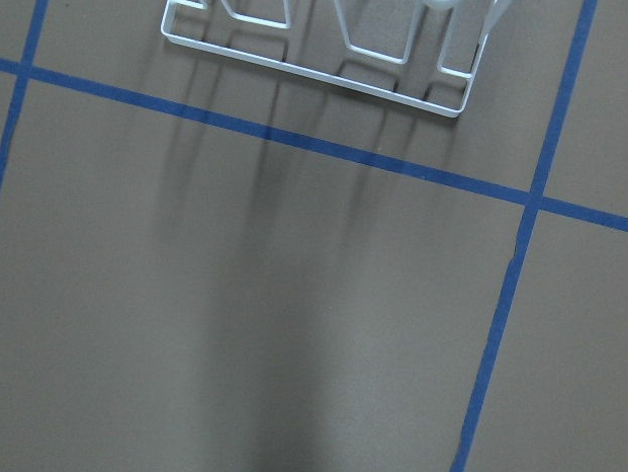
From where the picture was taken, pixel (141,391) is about 36.3 centimetres away.
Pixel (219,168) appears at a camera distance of 35.4 centimetres.
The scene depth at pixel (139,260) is 36.0 centimetres.
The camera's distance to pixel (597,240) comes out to 33.5 centimetres.
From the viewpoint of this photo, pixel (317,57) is 34.4 centimetres away.
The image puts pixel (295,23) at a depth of 34.5 centimetres.
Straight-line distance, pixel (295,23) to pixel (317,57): 3.0 centimetres.
